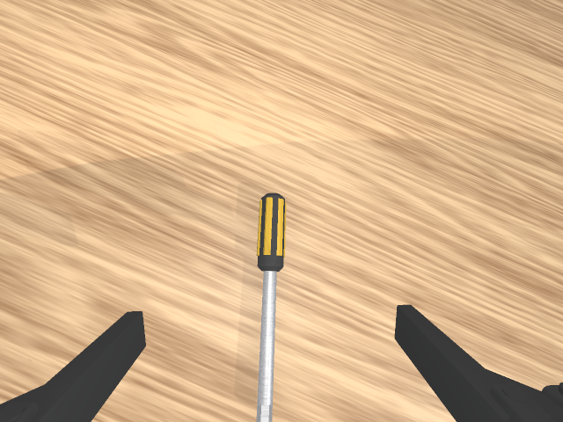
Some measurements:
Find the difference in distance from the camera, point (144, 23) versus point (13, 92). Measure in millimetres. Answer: Roughly 36 millimetres.
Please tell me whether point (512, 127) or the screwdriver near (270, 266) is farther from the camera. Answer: Point (512, 127).
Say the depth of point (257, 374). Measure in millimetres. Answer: Roughly 151 millimetres.
